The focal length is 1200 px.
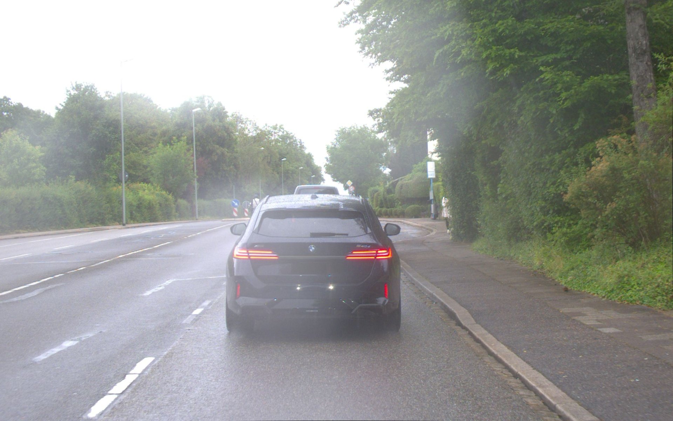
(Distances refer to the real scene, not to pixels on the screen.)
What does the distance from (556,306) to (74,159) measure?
203 ft

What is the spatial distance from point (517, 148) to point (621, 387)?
17.1 metres

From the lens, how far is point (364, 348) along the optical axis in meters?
11.8

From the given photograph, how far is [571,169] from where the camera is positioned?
1983 centimetres

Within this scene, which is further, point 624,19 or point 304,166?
point 624,19

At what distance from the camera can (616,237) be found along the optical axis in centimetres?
1649

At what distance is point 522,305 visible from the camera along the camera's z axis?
14978 mm

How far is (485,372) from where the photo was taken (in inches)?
410

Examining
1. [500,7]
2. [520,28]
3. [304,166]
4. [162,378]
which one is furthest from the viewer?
[500,7]

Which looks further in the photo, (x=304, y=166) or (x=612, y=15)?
(x=612, y=15)

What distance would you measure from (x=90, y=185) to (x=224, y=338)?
58933 millimetres

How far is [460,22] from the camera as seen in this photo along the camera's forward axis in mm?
23855

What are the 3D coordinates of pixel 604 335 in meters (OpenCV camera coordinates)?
(2.74, 1.30, 12.16)

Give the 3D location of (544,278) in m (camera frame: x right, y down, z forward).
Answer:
(3.39, 1.15, 19.34)

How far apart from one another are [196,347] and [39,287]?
8.48 metres

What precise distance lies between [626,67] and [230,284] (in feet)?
32.9

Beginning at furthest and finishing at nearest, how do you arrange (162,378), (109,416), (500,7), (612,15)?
(500,7)
(612,15)
(162,378)
(109,416)

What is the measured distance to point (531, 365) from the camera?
10680mm

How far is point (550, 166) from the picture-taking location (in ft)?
67.3

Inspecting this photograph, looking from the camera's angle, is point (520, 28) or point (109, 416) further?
point (520, 28)

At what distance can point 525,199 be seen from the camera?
25.4m

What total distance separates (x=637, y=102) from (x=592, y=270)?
282 centimetres

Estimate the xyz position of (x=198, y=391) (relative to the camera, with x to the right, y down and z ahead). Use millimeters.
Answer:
(-1074, 1450, 9500)
